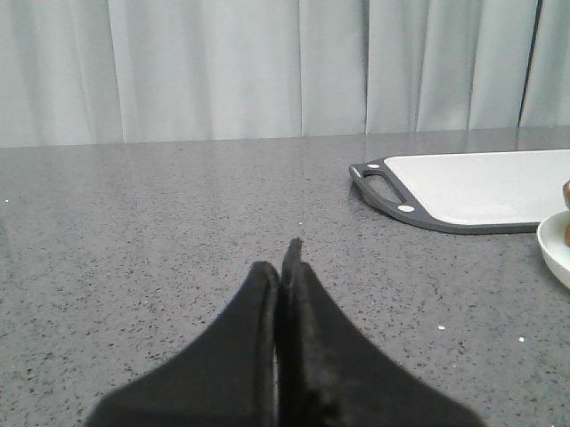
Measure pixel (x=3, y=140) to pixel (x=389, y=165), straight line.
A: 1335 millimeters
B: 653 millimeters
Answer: B
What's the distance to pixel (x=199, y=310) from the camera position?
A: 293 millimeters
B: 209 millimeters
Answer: A
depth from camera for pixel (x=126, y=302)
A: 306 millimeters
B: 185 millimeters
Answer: A
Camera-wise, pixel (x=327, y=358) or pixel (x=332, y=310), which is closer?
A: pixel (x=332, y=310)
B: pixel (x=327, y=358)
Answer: B
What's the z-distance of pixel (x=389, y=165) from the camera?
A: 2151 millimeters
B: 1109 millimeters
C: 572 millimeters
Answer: C
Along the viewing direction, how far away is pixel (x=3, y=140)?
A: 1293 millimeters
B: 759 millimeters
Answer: B
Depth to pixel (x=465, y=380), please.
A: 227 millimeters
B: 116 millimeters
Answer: A
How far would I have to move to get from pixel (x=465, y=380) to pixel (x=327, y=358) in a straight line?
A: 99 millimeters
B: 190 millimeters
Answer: B
